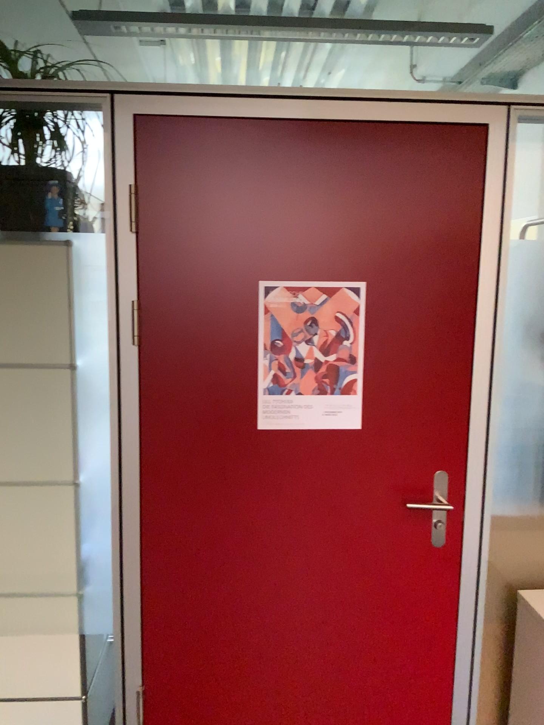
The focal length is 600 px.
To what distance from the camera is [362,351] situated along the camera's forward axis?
5.57 feet

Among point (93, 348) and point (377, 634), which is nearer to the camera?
point (93, 348)

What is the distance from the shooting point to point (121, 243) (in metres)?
1.61

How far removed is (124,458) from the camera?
5.54 feet

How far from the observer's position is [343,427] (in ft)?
5.65

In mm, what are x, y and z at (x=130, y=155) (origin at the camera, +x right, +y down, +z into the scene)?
(-369, -522, 1582)

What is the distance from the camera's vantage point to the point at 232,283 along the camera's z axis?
164cm

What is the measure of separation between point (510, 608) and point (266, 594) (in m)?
0.80

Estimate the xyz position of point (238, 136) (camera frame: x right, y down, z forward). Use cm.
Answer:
(-9, -58, 159)

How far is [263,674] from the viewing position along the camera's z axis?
5.90 feet

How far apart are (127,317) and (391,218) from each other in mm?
769

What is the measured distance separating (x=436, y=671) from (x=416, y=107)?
1.65 m

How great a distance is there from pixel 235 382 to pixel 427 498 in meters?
0.66

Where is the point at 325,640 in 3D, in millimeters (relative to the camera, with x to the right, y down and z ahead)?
(164, 854, 1801)

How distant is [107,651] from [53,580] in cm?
28

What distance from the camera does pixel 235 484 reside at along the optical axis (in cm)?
172

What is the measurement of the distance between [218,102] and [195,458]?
0.96 meters

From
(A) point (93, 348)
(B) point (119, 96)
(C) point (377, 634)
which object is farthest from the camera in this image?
(C) point (377, 634)

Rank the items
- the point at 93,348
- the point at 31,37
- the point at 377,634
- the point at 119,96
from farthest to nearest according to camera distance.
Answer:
the point at 31,37, the point at 377,634, the point at 93,348, the point at 119,96

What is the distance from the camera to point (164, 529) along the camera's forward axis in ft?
5.65

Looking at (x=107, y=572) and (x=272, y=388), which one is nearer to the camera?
(x=272, y=388)

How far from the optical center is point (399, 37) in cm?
258

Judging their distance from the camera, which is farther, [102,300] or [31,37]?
[31,37]
